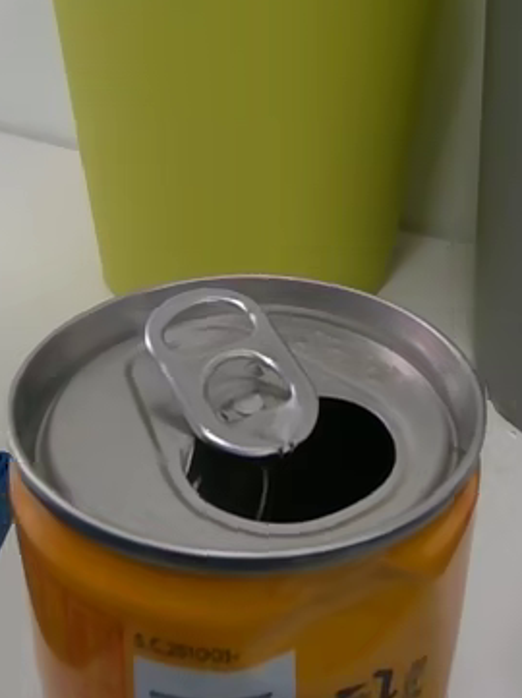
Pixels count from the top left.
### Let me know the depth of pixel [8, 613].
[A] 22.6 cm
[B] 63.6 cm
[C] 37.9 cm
[A]

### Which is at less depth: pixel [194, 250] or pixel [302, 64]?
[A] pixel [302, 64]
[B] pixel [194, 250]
[A]

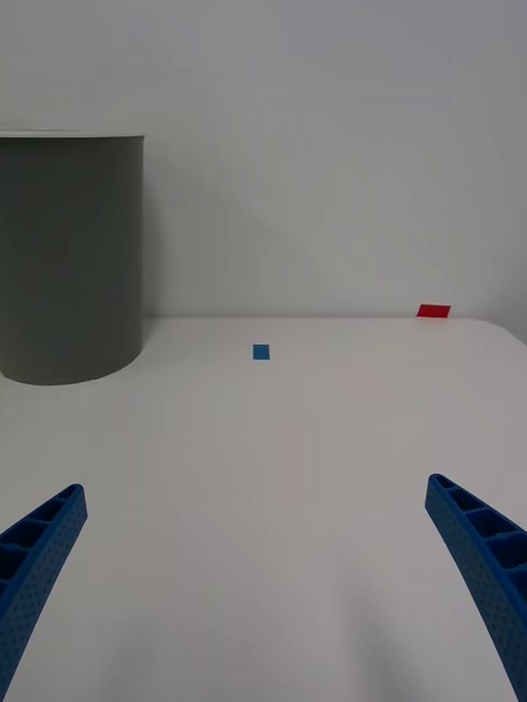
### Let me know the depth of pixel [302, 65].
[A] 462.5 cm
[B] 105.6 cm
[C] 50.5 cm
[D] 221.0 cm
[C]

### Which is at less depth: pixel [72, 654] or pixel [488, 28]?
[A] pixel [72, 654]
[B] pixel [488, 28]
[A]

